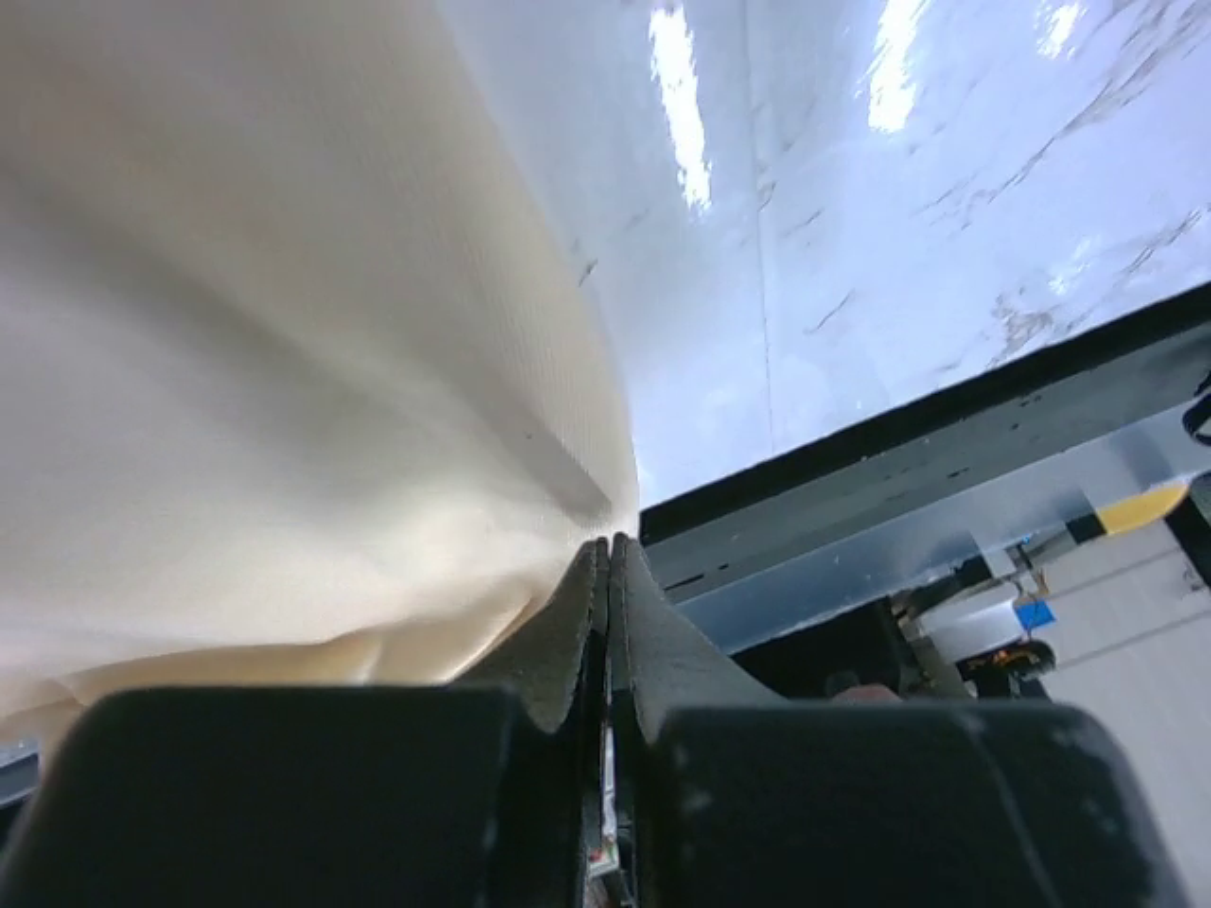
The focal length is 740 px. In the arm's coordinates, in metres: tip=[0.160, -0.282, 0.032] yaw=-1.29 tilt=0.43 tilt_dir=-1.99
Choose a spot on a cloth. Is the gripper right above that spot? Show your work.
Cloth: pixel (316, 443)
Going straight down, the gripper lands at: (586, 490)
Gap right in the image ≈ -0.041 m
Gap up in the image ≈ 0.040 m
Image right, in the arm's axes = (cos(yaw), sin(yaw)) = (cos(-1.29), sin(-1.29)) = (0.277, -0.961)
Image up, in the arm's axes = (-sin(yaw), cos(yaw)) = (0.961, 0.277)
Move = gap right × image right + gap up × image up = -0.041 × (0.277, -0.961) + 0.040 × (0.961, 0.277) = (0.027, 0.050) m
Target = tip + move = (0.160, -0.282) + (0.027, 0.050) = (0.187, -0.232) m
Distance to move = √(0.027² + 0.050²) = 0.057 m
Lined up (within 0.02 m)? 0.057 ≥ 0.02, so no
